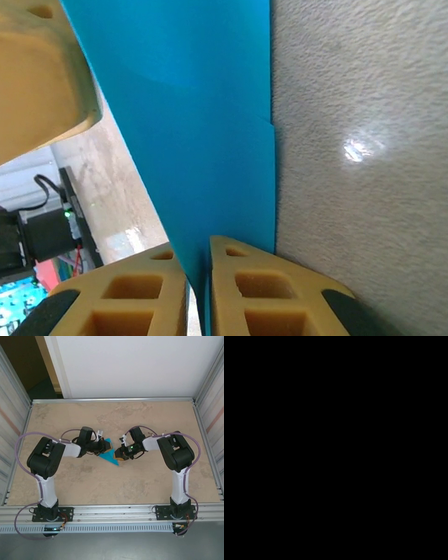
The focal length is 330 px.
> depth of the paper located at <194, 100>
0.068 meters from the camera.
